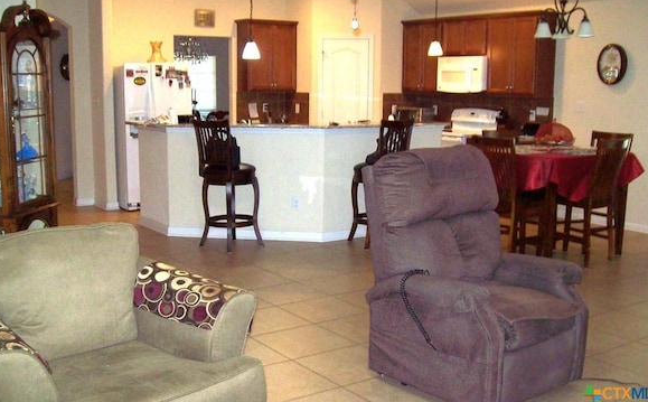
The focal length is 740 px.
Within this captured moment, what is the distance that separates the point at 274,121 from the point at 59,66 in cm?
320

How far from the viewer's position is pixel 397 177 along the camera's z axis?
3.45m

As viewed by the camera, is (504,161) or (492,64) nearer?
(504,161)

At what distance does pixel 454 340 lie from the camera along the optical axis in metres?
3.21

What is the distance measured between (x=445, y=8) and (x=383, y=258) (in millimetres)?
6388

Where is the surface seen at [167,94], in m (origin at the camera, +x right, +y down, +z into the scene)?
(-1.81, -1.23, 8.46)

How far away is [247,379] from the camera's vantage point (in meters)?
2.56

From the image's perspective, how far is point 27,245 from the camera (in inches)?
108

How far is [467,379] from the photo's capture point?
322 cm

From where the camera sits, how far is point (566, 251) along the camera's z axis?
21.4 ft

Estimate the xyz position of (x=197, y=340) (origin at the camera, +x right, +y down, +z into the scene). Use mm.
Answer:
(-474, 524, 2758)

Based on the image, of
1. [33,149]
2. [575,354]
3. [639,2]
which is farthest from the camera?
[639,2]

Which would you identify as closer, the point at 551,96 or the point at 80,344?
the point at 80,344

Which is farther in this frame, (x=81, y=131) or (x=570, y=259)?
(x=81, y=131)

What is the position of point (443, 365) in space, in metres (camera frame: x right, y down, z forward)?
(0.54, 0.74, 3.32)

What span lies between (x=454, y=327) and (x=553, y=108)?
5.55m

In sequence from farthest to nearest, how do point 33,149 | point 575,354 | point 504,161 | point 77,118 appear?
point 77,118
point 504,161
point 33,149
point 575,354

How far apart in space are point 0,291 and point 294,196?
4.32 metres

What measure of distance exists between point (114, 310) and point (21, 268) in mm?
394

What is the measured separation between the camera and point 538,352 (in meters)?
3.31

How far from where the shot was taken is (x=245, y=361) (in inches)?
103

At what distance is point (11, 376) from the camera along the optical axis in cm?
220

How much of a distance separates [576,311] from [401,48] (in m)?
6.54
